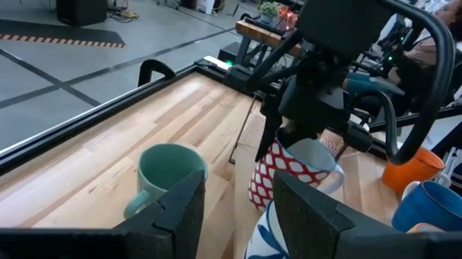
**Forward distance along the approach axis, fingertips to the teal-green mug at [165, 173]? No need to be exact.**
The approach depth from the fingertips to the teal-green mug at [165, 173] is about 231 millimetres.

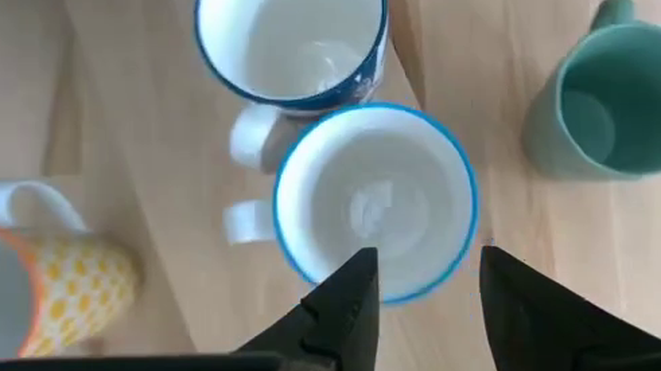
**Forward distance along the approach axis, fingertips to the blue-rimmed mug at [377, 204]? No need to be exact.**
The approach depth from the fingertips to the blue-rimmed mug at [377, 204] is about 75 millimetres.

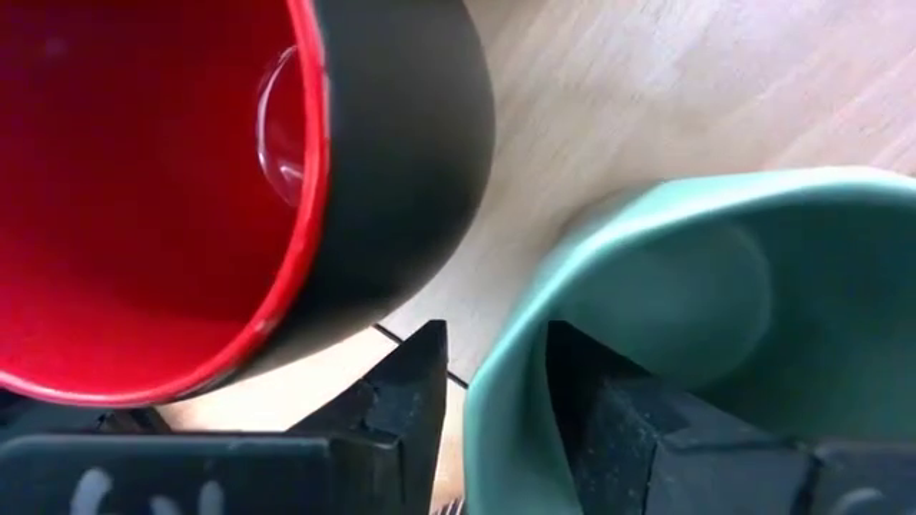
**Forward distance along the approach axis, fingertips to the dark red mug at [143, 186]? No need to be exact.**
The approach depth from the fingertips to the dark red mug at [143, 186] is about 23 millimetres.

